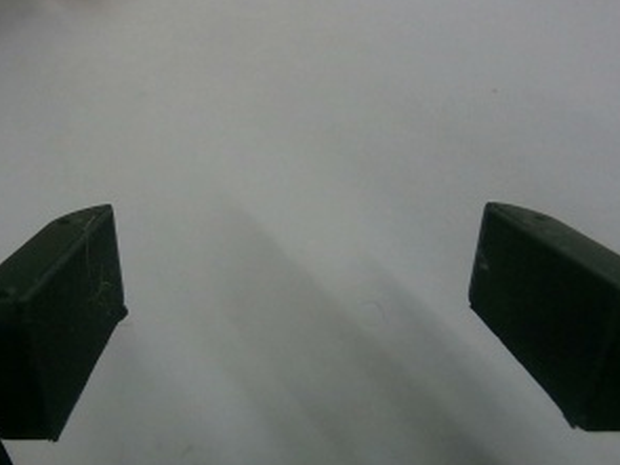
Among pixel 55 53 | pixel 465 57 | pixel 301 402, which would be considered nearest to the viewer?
pixel 301 402

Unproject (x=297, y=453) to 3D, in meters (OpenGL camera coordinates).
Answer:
(-0.003, -0.056, -0.114)

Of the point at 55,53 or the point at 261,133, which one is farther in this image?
the point at 55,53

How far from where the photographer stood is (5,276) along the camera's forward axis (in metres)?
0.069

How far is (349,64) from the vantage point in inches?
6.83

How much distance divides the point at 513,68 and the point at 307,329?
0.116m

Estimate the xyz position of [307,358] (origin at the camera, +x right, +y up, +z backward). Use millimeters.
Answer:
(-1, -35, -125)

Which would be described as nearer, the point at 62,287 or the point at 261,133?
the point at 62,287

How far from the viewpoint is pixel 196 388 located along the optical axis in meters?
0.123

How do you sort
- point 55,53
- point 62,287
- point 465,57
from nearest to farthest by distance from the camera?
point 62,287, point 465,57, point 55,53

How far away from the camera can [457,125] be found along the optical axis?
0.157 metres

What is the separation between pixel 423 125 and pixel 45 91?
151 mm

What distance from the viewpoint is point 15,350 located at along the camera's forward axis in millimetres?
65

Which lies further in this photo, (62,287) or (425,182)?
(425,182)

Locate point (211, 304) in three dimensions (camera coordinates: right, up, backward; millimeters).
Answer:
(-30, -21, -134)

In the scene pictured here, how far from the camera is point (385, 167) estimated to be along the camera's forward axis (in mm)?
152

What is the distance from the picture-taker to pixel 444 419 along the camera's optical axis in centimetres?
11.6

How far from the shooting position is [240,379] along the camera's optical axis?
12.4 cm

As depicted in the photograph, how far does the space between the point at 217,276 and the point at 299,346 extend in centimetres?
3.3

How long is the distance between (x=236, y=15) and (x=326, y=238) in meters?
0.112

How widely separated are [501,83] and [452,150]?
0.033m

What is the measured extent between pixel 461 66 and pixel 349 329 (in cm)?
10.4

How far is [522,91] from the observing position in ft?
0.529
